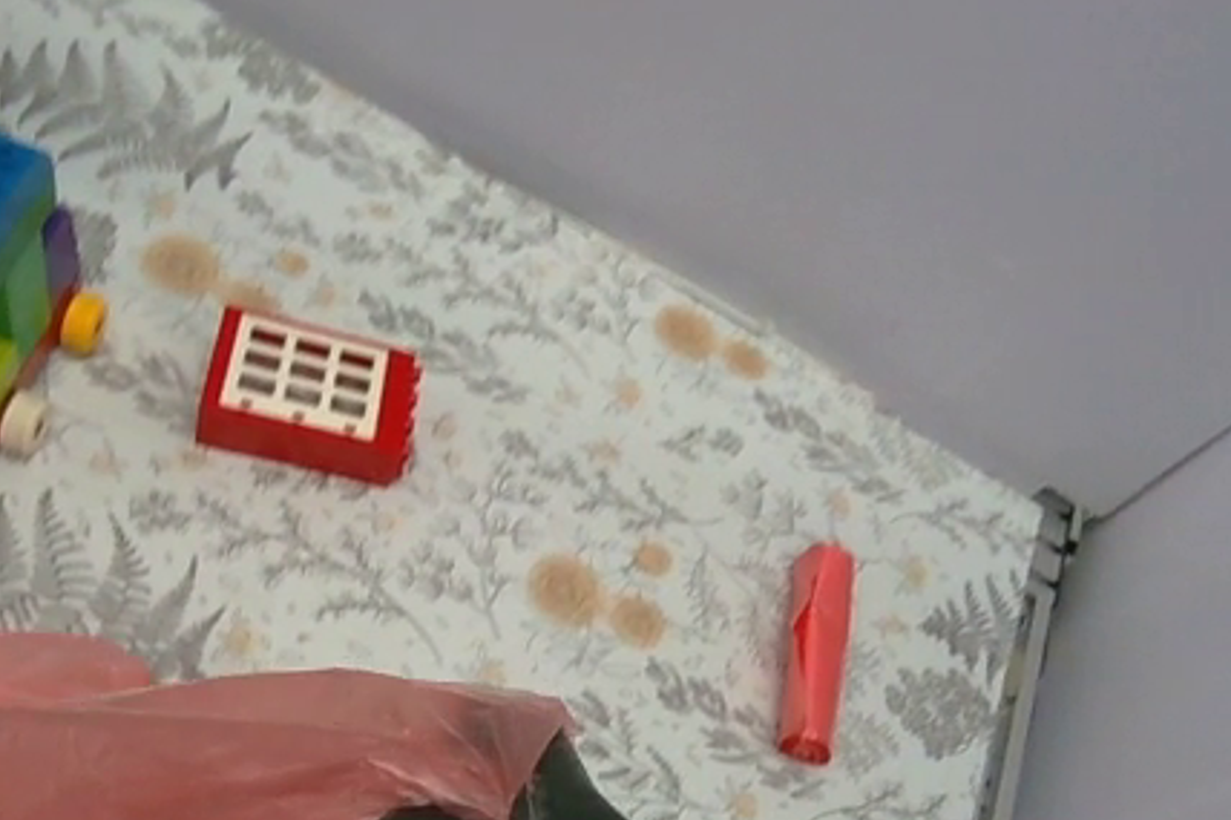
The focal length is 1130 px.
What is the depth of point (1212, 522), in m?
0.61
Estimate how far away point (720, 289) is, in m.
0.70
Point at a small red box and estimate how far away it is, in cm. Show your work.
Pixel: (317, 398)
Edges: (207, 373), (412, 420)
Size in the image = sqrt((412 - 207)^2 + (420 - 373)^2) = 210 px
True size ≈ 9.8 cm
Depth = focal length * true size / size in the image = 1130 * 9.8 / 210 = 52.7 cm
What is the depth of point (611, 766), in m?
0.54
